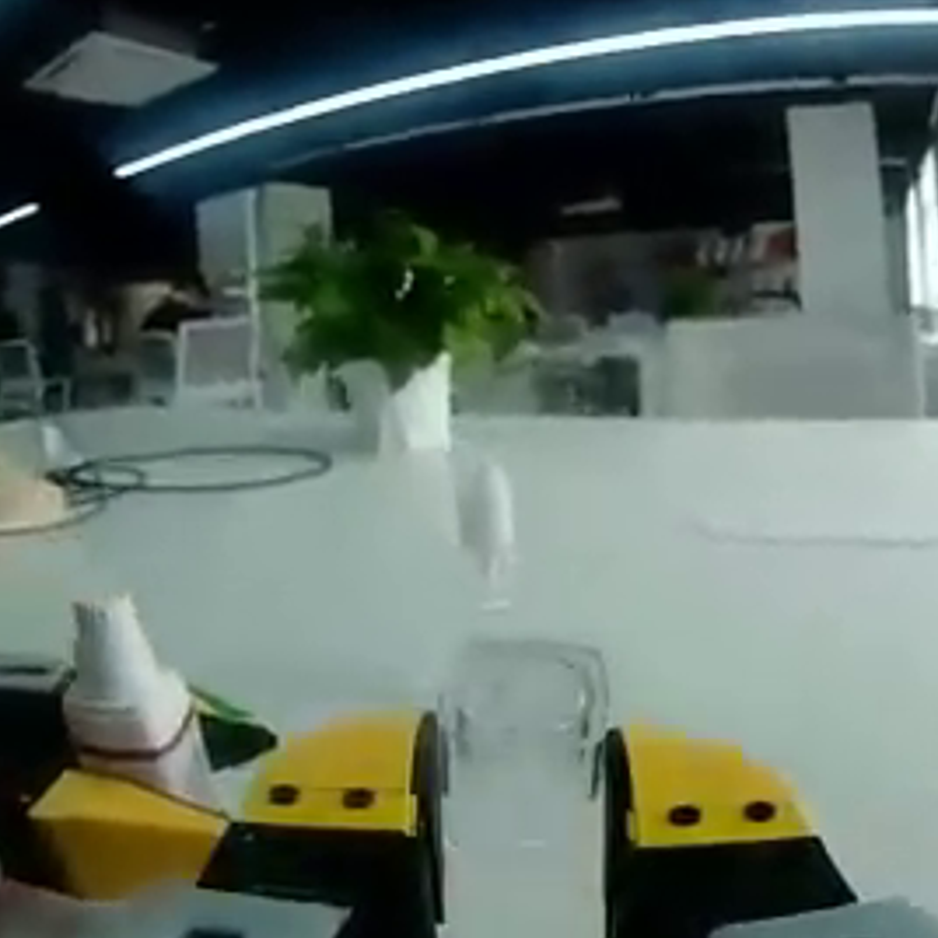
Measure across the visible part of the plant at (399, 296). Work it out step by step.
Real span ≈ 19.8 cm
Opposite edges: (377, 223), (421, 367)
Apparent span = √((421 - 377)² + (367 - 223)²) = 151 px
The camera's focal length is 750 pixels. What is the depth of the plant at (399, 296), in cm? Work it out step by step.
Distance = focal length × real span / apparent span = 750 × 19.8 / 151 = 98.3 cm
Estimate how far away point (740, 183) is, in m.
5.16
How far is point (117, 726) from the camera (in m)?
0.13
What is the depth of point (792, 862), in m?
0.06
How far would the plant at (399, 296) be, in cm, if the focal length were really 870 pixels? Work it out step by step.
Distance = focal length × real span / apparent span = 870 × 19.8 / 151 = 114.1 cm
